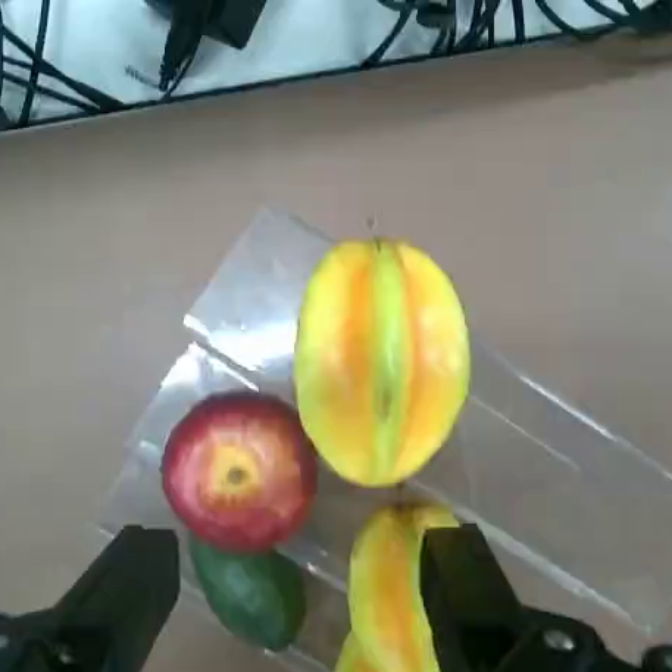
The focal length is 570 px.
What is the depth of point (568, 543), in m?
0.418
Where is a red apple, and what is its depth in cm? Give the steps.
Pixel: (238, 462)
Edge pixels: (239, 391), (239, 550)
Apparent size = 550 − 391 = 159 px
Physical size ≈ 7.6 cm
Depth = focal length × physical size ÷ apparent size = 570 × 7.6 ÷ 159 = 27.2 cm
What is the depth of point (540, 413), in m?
0.441
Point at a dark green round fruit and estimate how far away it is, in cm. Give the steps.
Pixel: (255, 591)
Edge pixels: (204, 588), (305, 606)
Apparent size = √((305 − 204)² + (606 − 588)²) = 103 px
Physical size ≈ 6.4 cm
Depth = focal length × physical size ÷ apparent size = 570 × 6.4 ÷ 103 = 35.4 cm
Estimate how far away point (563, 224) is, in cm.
44.2
